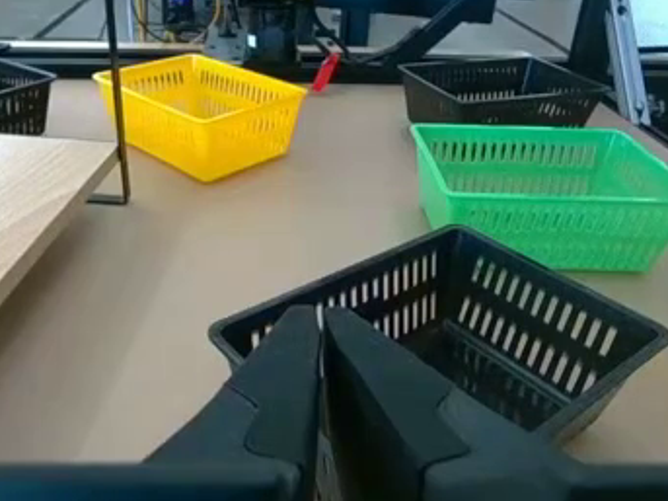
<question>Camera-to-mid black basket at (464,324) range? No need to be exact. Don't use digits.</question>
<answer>Three hundred sixty-five millimetres.</answer>
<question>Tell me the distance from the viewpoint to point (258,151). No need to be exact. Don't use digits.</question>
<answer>Five hundred sixty-nine millimetres.</answer>
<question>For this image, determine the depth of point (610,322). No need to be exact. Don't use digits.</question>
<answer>Three hundred six millimetres.</answer>
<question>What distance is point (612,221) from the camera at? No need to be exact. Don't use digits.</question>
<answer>Four hundred twenty-one millimetres.</answer>
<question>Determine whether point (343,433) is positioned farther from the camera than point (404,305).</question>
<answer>No.</answer>
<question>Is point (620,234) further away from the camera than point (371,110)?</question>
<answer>No.</answer>
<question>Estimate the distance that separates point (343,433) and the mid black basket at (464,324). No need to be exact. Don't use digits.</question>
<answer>Two hundred eighty-four millimetres.</answer>
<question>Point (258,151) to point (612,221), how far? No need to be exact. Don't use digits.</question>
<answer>Two hundred ninety-six millimetres.</answer>
